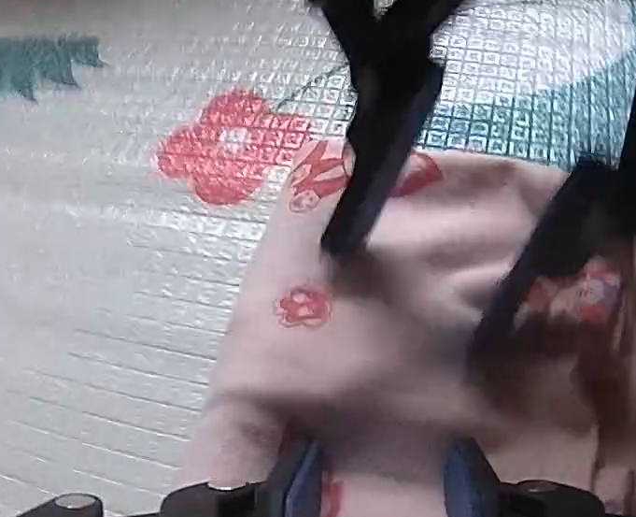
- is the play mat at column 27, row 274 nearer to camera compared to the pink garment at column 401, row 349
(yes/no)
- no
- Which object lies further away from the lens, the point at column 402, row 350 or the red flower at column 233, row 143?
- the red flower at column 233, row 143
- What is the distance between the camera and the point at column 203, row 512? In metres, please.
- 0.097m
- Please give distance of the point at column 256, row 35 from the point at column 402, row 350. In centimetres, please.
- 16.5cm
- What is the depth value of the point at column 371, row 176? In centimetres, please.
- 15.1cm
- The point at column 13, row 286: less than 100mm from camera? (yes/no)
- no
